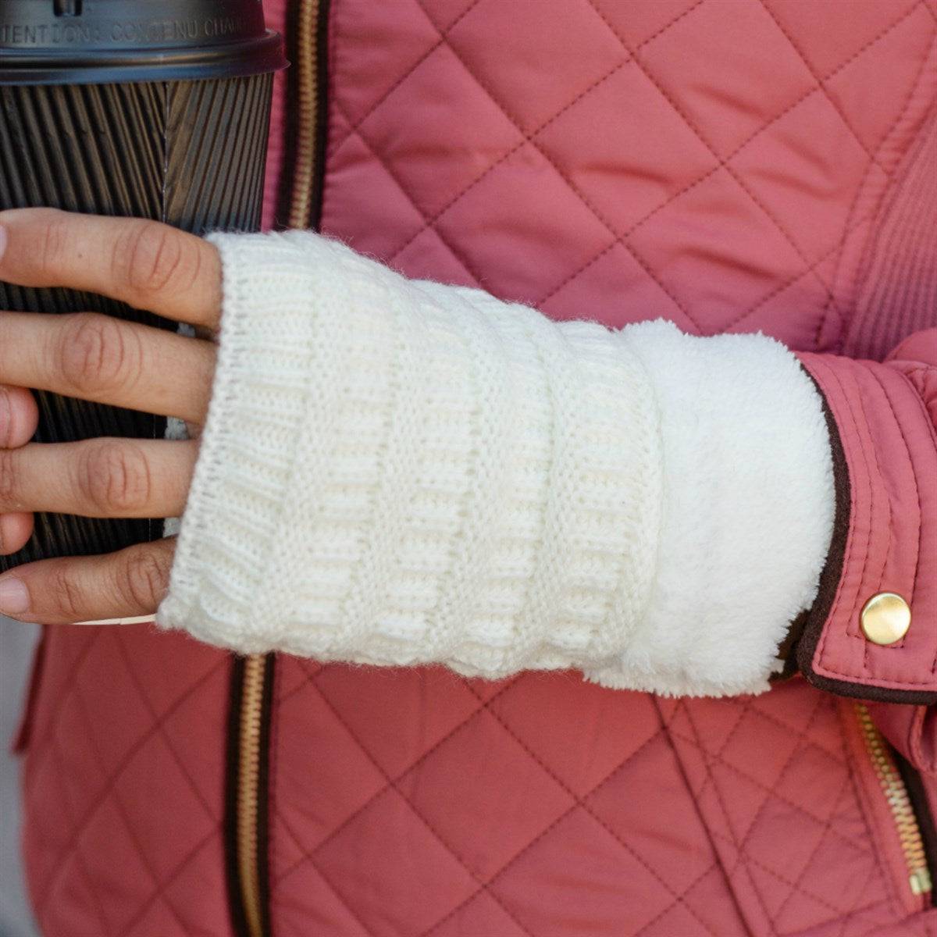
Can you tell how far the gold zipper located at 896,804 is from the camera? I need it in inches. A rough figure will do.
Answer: Roughly 13 inches from the viewpoint.
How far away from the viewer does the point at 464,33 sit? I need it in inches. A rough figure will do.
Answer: Somewhere near 12 inches.
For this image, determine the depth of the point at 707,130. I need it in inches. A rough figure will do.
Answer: Estimated at 12 inches.
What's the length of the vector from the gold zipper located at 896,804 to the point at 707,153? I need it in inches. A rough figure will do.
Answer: I'd say 6 inches.
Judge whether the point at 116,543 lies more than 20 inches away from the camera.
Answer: No.
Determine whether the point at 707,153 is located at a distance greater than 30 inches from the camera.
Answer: No.
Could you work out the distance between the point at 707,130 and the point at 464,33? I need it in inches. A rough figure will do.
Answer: The distance is about 2 inches.
